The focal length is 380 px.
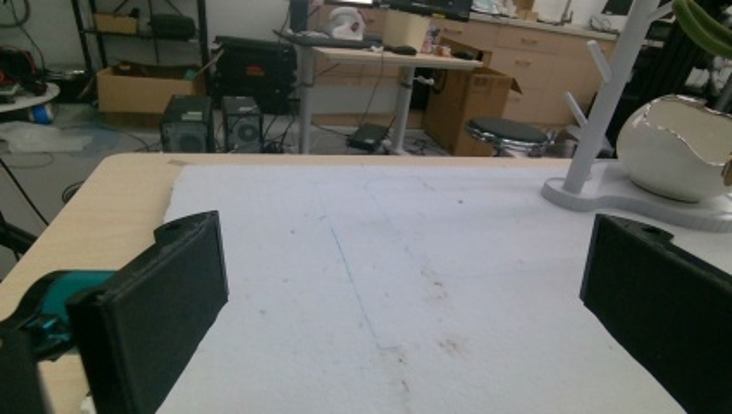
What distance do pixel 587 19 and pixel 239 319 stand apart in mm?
4111

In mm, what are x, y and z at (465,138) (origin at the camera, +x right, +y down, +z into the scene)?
(635, -416, 2366)

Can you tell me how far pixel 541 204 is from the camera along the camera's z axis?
0.406 meters

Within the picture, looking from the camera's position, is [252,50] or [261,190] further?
[252,50]

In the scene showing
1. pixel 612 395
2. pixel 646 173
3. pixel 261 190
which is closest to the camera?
pixel 612 395

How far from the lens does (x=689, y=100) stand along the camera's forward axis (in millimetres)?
442

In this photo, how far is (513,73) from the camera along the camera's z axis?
2.870 meters

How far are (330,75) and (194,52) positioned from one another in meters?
1.208

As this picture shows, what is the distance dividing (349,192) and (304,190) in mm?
44

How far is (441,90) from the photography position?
2.533m

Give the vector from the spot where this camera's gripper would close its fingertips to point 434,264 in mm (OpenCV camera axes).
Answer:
(42, 39, 170)

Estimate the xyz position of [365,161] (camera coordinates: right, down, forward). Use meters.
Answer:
(0.000, -0.055, 0.481)

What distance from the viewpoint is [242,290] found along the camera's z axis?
0.233 meters

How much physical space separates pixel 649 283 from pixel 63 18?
3.208m

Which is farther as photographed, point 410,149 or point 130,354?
point 410,149

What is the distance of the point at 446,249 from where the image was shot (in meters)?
0.304

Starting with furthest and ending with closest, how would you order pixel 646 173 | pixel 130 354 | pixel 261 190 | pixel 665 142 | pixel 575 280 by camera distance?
pixel 646 173 > pixel 665 142 > pixel 261 190 > pixel 575 280 > pixel 130 354

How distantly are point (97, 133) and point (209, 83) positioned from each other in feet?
2.469

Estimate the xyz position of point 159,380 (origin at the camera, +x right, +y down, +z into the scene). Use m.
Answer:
(-0.037, 0.032, 0.067)

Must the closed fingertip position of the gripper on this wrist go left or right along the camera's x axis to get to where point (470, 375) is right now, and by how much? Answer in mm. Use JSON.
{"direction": "right", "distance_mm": 45}

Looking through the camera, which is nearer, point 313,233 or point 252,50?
point 313,233

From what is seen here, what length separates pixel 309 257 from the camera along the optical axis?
0.889ft

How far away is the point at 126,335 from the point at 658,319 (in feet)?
0.306

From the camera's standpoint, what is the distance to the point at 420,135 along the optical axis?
2735mm

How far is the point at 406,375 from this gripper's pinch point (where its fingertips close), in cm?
11.6

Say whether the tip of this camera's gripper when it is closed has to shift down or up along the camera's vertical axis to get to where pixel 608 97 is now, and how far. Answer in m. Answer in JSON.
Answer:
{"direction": "up", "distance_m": 0.110}

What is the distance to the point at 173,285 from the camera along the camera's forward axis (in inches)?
2.81
